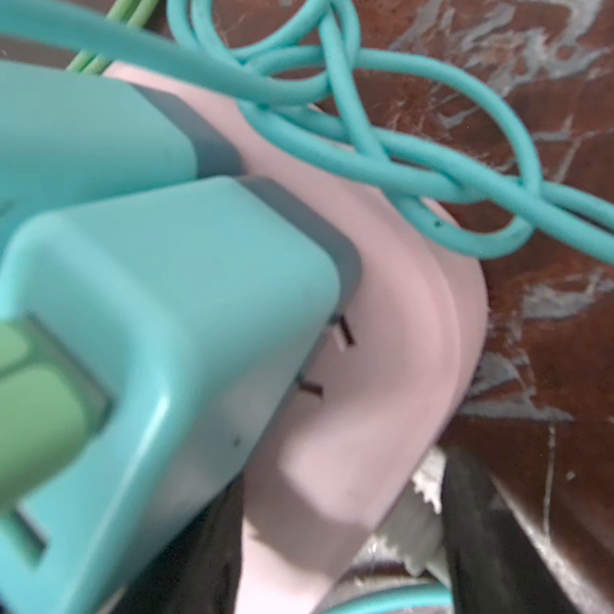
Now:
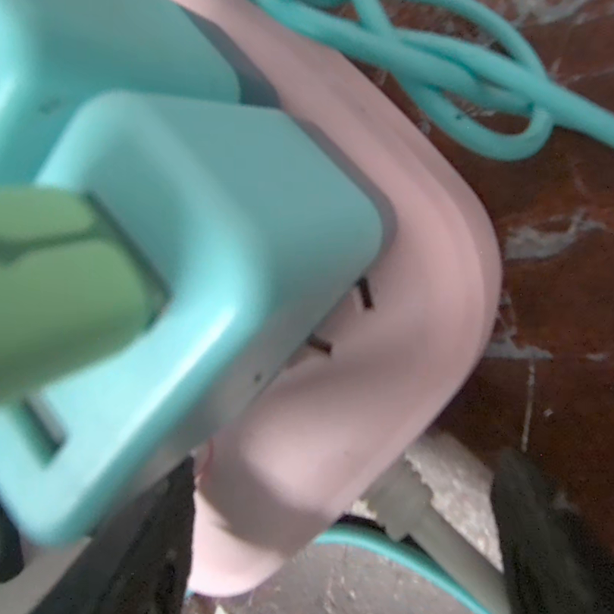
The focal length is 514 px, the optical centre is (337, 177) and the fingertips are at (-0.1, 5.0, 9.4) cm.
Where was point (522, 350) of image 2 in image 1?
[542, 411]
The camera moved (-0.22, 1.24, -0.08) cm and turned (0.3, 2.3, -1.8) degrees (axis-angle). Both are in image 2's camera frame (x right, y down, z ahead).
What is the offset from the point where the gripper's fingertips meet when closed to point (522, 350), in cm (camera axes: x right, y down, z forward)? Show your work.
Match in image 1: (542, 411)
Lens distortion: small
With the camera's turn undone = (542, 411) rotated by (-0.3, -2.3, 1.8) degrees = (512, 417)
Parallax in y = 417 − 350 = 67 px
Pixels from centre = 417 − 177 = 240 px
Depth = (focal length × move down − pixels from centre × move ahead) / parallax = (514 × 1.24 − 240 × (-0.08)) / 67 = (637.36 − (-19.2)) / 67 = 656.56 / 67 = 9.8 cm
Right of the camera ≈ 3.5 cm
Down from the camera ≈ 3.1 cm
From the fingertips = (right, down, depth) − fingertips = (3.5, 3.1, 9.8) − (-0.1, 5.0, 9.4) = (3.6, -1.9, 0.4) cm
Is that point where the fingertips would close? maybe
